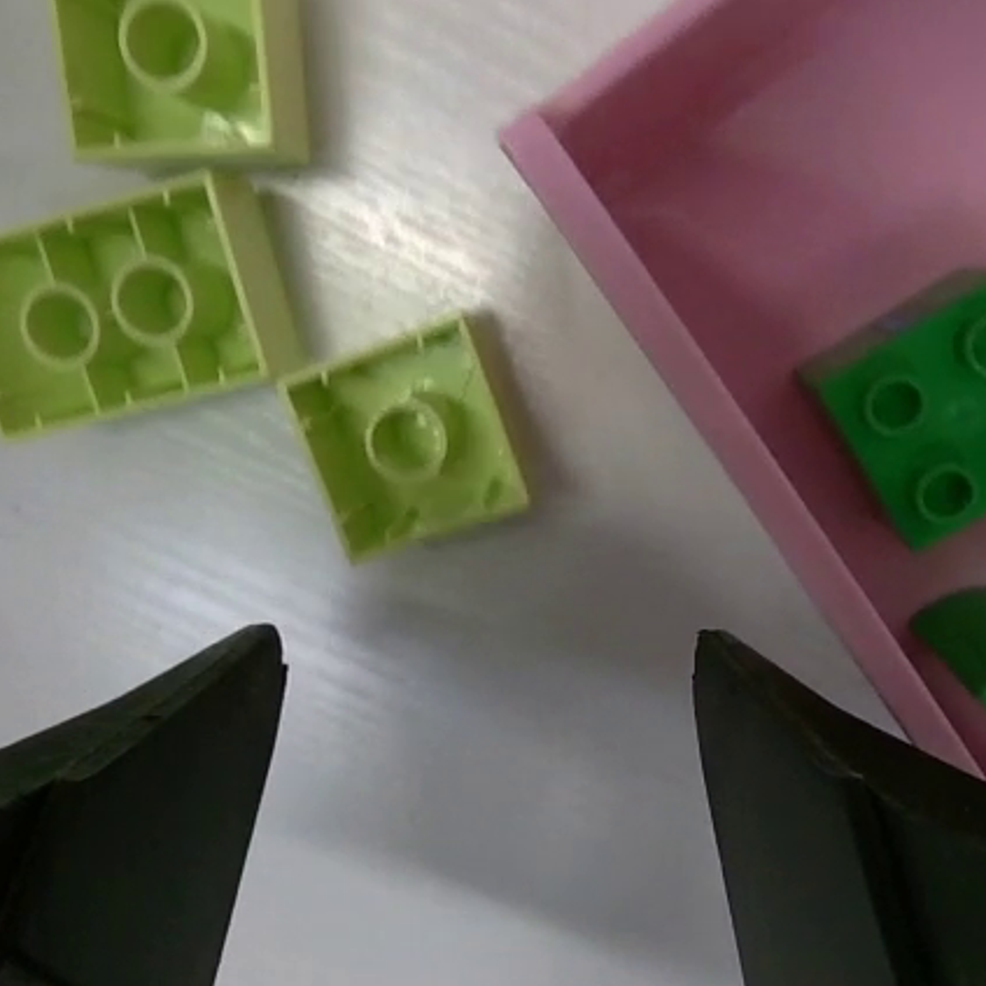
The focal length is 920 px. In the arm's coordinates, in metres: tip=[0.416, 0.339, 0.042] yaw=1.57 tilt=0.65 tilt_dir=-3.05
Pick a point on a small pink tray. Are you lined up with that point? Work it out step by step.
Small pink tray: at (791, 155)
Going straight down, the gripper lands at: (498, 607)
Offset right in the image ≈ 0.049 m
Offset up in the image ≈ 0.079 m
Image right, in the arm's axes = (cos(yaw), sin(yaw)) = (cos(1.57), sin(1.57)) = (0.001, 1.000)
Image up, in the arm's axes = (-sin(yaw), cos(yaw)) = (-1.000, 0.001)
Move = offset right · image right + offset up · image up = 0.049 · (0.001, 1.000) + 0.079 · (-1.000, 0.001) = (-0.079, 0.049) m
Goal = tip + move = (0.416, 0.339) + (-0.079, 0.049) = (0.337, 0.388) m
Distance to move = √((-0.079)² + 0.049²) = 0.093 m
Lined up (within 0.02 m)? 0.093 ≥ 0.02, so no
